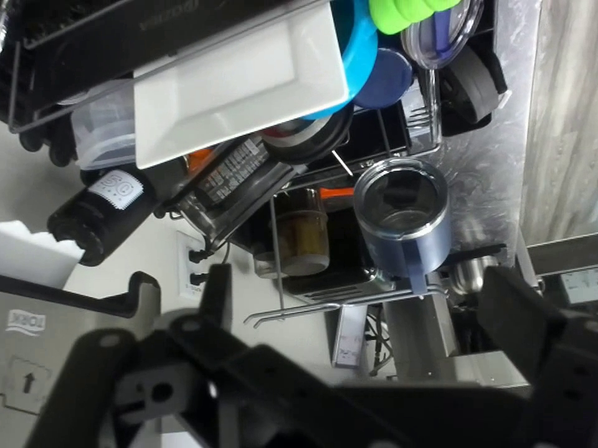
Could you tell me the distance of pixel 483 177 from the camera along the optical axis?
1.056 metres

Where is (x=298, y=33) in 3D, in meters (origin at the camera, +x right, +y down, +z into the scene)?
(-0.001, -0.147, 0.355)

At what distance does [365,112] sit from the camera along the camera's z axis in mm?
610

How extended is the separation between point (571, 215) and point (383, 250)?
5.077 metres

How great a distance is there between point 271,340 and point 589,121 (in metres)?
2.902

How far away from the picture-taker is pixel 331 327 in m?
1.460

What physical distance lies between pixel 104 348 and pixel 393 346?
1682 millimetres

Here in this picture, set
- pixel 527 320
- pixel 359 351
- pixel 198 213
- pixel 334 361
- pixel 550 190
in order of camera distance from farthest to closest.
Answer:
pixel 550 190 > pixel 359 351 > pixel 334 361 > pixel 198 213 > pixel 527 320

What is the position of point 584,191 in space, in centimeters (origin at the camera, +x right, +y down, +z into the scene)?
(251.4, -28.3, 418.8)

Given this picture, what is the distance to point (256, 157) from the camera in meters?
0.543

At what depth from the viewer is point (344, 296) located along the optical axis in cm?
119.9

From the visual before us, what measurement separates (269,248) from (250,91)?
0.618m

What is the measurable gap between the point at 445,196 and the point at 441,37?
0.475 feet

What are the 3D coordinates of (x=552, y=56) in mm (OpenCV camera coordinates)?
(1288, -854, 2415)

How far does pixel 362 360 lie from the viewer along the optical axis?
5.318 feet

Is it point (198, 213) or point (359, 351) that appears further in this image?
point (359, 351)

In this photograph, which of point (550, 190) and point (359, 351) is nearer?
point (359, 351)

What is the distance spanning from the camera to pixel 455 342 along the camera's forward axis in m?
1.615

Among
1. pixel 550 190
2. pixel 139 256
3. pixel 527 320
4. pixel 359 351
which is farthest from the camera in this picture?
pixel 550 190

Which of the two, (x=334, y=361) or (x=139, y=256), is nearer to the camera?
(x=139, y=256)

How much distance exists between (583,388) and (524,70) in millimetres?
734

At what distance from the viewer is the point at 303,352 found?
1221 mm

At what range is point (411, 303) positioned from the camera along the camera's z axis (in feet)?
5.537
